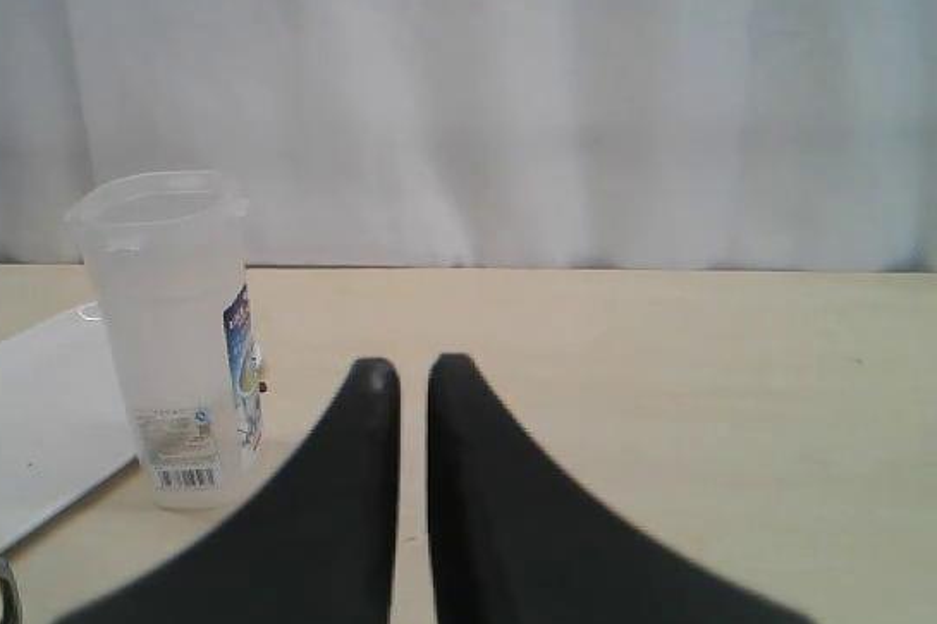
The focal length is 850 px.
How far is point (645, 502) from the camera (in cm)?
43.5
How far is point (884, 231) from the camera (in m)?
0.649
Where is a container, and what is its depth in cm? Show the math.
Location: (159, 232)
Endpoints: (114, 359), (249, 318)
Span in pixels = √((249 - 114)² + (359 - 318)²) = 141 px
Real span ≈ 6.8 cm
Depth = focal length · real span / span in pixels = 850 · 6.8 / 141 = 41.0 cm
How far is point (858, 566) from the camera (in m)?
0.385
